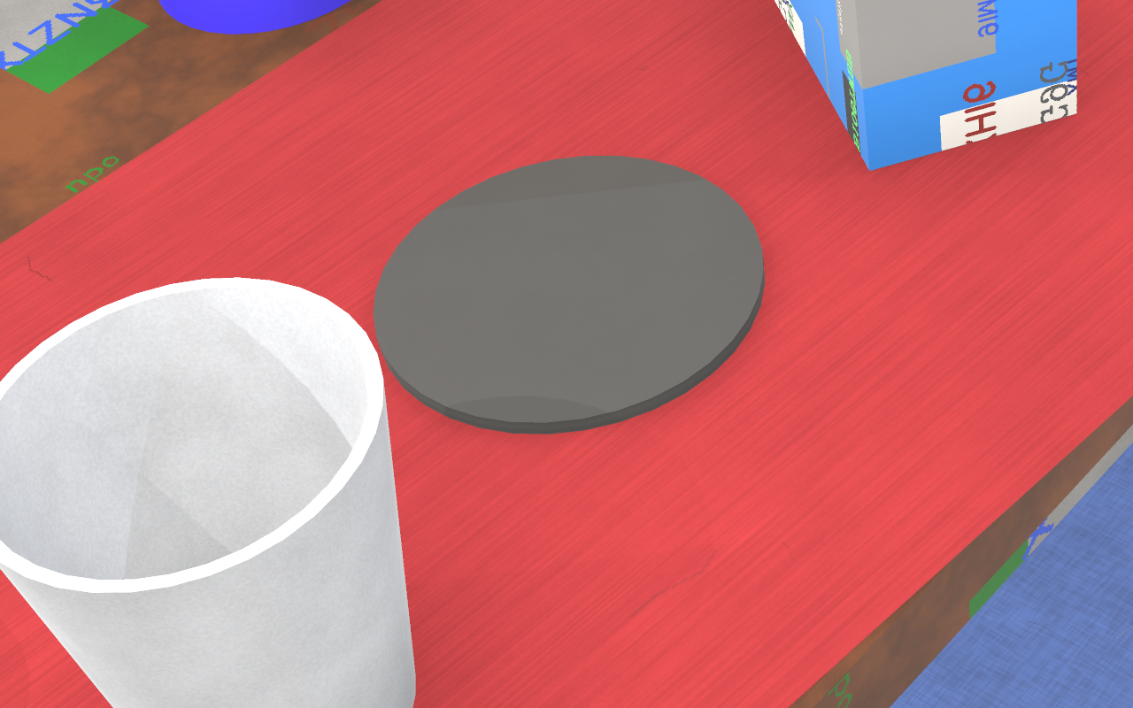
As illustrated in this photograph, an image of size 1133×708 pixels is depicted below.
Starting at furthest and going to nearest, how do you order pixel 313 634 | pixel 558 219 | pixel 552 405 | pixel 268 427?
pixel 558 219, pixel 552 405, pixel 268 427, pixel 313 634

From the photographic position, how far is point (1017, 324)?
0.514 metres

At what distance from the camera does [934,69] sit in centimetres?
54.5

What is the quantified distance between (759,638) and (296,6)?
283mm

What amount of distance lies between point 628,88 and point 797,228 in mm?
81

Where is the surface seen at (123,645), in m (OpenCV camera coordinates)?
(-0.081, 0.053, 0.394)

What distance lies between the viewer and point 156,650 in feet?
1.290

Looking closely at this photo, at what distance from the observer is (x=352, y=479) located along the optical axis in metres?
0.390

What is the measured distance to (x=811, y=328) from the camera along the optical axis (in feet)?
1.719

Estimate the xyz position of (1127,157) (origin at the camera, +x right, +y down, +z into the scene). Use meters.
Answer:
(0.143, -0.050, 0.550)

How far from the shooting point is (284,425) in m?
0.452

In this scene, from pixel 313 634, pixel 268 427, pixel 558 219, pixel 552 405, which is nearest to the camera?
pixel 313 634

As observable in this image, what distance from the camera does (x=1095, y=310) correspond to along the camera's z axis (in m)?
0.513

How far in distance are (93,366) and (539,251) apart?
15.1 centimetres

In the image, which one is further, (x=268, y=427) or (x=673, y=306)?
(x=673, y=306)

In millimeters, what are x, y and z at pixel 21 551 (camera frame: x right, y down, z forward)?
(-105, 38, 415)

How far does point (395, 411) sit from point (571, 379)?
4.4 cm

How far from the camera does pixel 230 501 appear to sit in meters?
0.465

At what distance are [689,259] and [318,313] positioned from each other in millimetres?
143

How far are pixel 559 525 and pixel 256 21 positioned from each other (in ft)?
0.766

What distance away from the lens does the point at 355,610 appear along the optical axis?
41.2cm

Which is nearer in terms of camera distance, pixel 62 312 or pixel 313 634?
pixel 313 634
